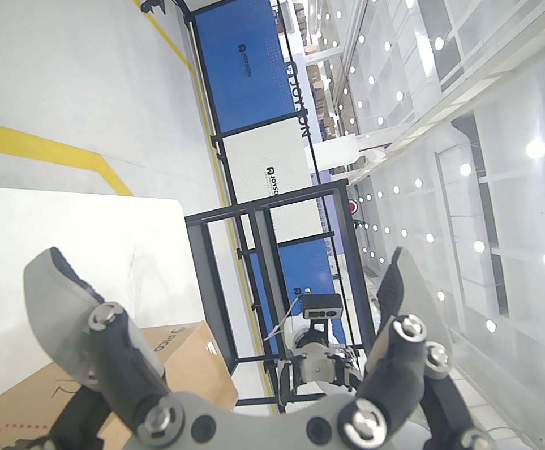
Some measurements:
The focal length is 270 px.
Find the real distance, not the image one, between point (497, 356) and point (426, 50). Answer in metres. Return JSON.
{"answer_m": 5.017}

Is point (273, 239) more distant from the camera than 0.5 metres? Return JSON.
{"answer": true}

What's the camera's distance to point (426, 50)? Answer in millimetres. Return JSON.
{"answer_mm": 4038}

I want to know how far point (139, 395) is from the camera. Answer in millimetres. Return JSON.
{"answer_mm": 62}

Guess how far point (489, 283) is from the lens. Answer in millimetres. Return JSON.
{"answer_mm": 4371}

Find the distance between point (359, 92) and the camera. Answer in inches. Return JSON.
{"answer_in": 219.5}

